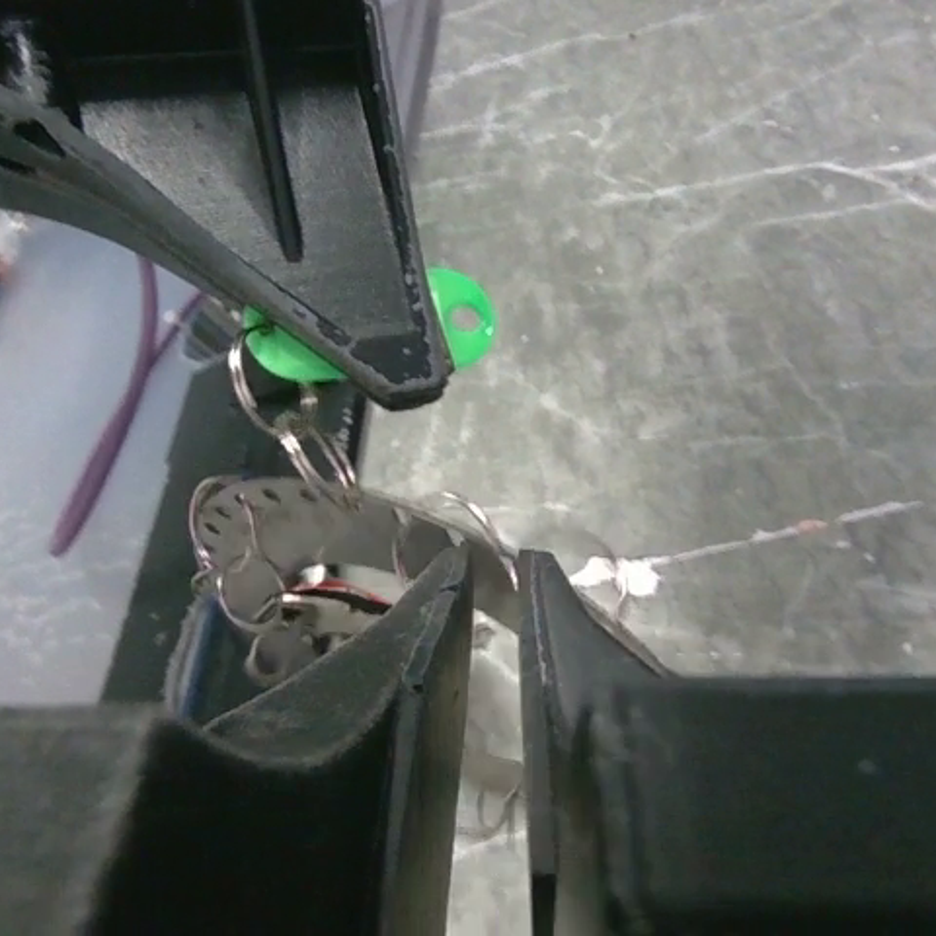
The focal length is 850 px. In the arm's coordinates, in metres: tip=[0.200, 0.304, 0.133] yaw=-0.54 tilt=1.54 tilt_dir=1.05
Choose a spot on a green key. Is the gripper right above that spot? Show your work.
Green key: pixel (465, 311)
Going straight down, the gripper lands at: (715, 772)
Offset right in the image: about -0.003 m
Offset up in the image: about 0.057 m
Image right, in the arm's axes = (cos(yaw), sin(yaw)) = (cos(-0.54), sin(-0.54)) = (0.858, -0.514)
Image up, in the arm's axes = (-sin(yaw), cos(yaw)) = (0.514, 0.858)
Move = offset right * image right + offset up * image up = -0.003 * (0.858, -0.514) + 0.057 * (0.514, 0.858) = (0.027, 0.050) m
Target = tip + move = (0.200, 0.304) + (0.027, 0.050) = (0.227, 0.354) m
Distance to move = sqrt(0.027^2 + 0.050^2) = 0.057 m
Lined up (within 0.02 m)? 0.057 >= 0.02, so no
